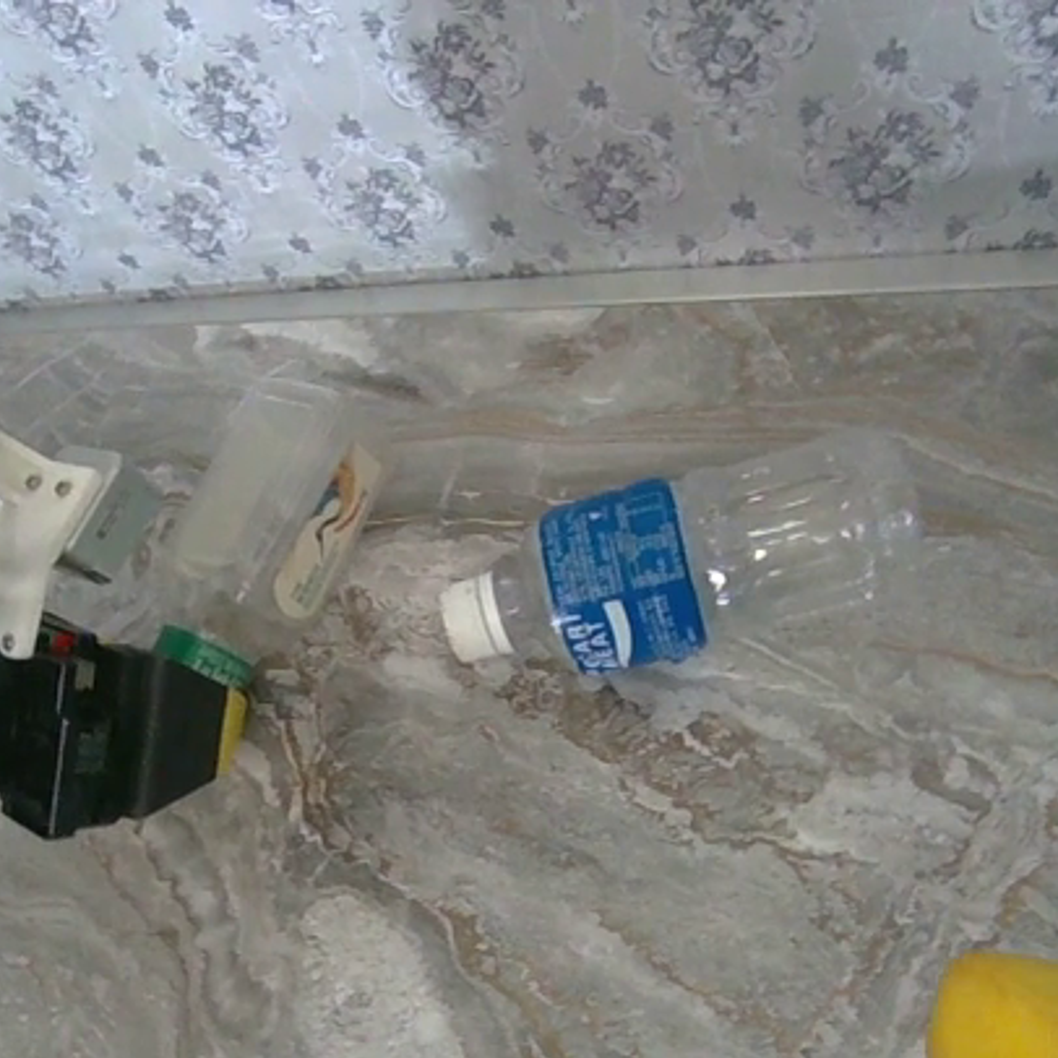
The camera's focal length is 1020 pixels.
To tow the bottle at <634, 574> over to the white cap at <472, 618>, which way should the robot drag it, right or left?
left
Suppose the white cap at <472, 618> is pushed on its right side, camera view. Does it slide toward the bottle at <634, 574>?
no
